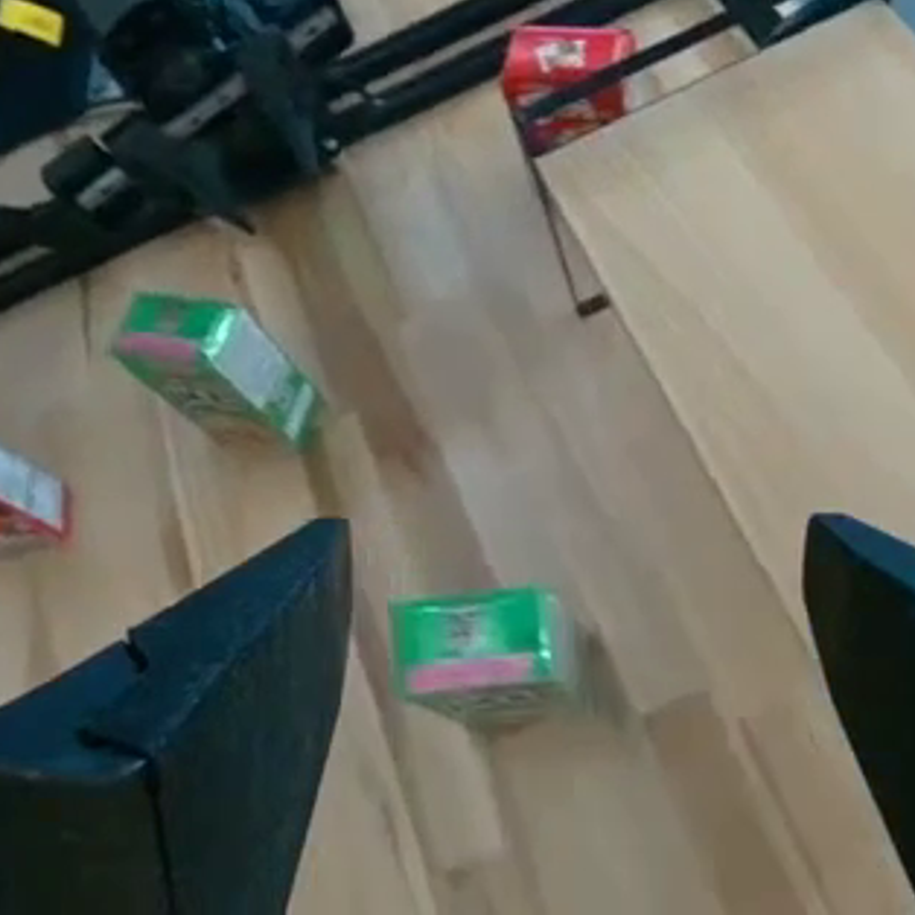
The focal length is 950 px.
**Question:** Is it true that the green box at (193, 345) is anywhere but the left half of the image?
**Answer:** No

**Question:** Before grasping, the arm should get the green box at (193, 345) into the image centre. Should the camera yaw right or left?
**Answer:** Left

